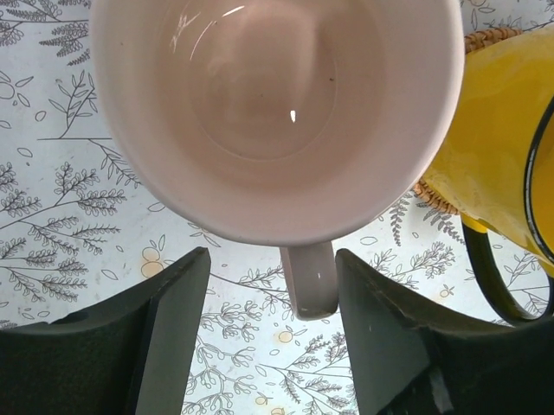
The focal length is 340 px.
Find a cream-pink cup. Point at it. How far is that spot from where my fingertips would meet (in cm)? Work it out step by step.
Where the fingertips would meet: at (270, 254), depth ≈ 14.9 cm
Cream-pink cup: at (277, 113), depth ≈ 16.1 cm
Forward = object depth − fingertip depth = 16.1 − 14.9 = 1.2 cm
Right of the fingertips ≈ 0.3 cm
Down from the fingertips ≈ -6.6 cm
Distance = √(forward² + right² + down²) = √(1.2² + 0.3² + (-6.6)²) = 6.7 cm
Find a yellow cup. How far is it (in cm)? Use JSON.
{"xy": [502, 139], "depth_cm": 10.9}
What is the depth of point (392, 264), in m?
0.209
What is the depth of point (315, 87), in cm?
15.5
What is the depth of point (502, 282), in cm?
16.0
